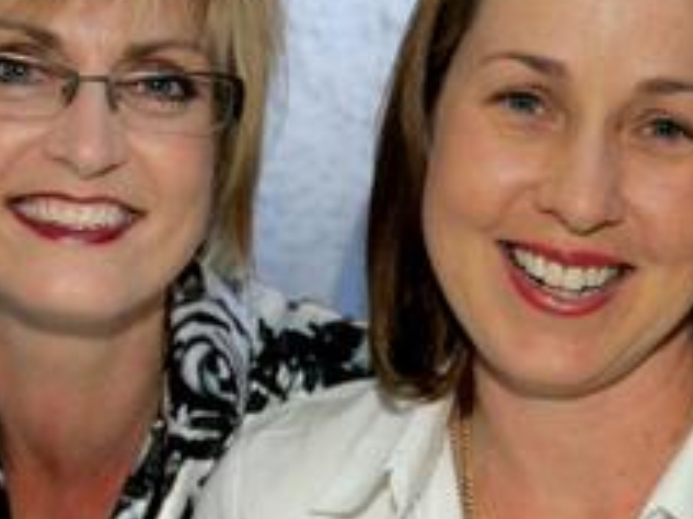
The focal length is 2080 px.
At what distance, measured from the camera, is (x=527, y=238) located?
173cm

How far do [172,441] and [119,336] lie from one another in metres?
0.14

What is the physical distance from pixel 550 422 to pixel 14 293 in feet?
1.85

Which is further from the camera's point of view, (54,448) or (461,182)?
(54,448)

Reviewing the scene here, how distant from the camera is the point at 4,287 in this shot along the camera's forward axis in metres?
2.07

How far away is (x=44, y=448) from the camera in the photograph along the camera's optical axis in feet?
7.25

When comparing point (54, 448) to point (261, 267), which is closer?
point (54, 448)

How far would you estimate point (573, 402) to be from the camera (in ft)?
5.95

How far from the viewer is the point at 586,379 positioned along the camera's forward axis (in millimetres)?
1739

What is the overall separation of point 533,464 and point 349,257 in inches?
50.0

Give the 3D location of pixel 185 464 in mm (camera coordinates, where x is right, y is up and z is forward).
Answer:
(-160, -206, 2112)

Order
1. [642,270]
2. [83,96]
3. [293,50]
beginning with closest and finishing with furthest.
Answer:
[642,270], [83,96], [293,50]

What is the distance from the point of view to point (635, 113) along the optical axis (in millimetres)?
1729

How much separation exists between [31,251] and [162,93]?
8.1 inches

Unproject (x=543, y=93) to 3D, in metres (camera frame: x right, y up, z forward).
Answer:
(0.17, 0.14, 1.75)

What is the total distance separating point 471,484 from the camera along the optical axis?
1876mm

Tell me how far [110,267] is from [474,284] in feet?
1.46

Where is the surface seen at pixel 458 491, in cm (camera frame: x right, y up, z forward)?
(10, -21, 185)

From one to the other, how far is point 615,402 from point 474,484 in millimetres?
155

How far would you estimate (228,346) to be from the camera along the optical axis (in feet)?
7.23

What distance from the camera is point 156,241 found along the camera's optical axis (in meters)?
2.09

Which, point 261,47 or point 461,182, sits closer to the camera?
point 461,182

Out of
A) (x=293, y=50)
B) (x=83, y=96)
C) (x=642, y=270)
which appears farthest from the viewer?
(x=293, y=50)
